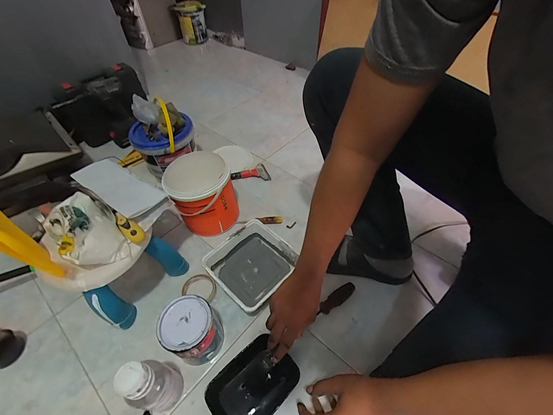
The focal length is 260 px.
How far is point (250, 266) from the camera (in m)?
0.67
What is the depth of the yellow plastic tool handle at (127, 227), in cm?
56.4
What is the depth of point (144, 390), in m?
0.46
